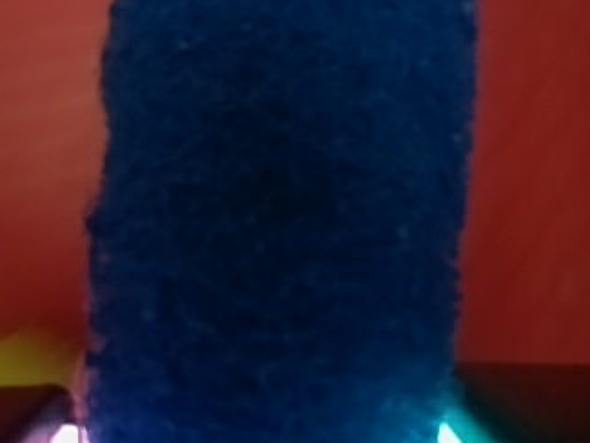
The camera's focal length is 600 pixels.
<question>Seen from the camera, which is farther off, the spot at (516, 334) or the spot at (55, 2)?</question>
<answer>the spot at (516, 334)</answer>
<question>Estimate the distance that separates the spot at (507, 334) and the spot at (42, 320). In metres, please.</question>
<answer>0.099 metres</answer>
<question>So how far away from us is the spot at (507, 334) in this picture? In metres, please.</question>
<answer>0.136 metres</answer>
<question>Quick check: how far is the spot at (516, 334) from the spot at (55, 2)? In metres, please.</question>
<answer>0.118 metres</answer>
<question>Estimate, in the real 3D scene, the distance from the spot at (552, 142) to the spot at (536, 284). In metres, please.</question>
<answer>0.031 metres</answer>
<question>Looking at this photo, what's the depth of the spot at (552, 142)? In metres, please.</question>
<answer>0.132 metres</answer>
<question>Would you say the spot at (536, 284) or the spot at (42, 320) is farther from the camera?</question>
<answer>the spot at (536, 284)</answer>
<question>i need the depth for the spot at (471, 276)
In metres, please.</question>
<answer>0.133 metres</answer>
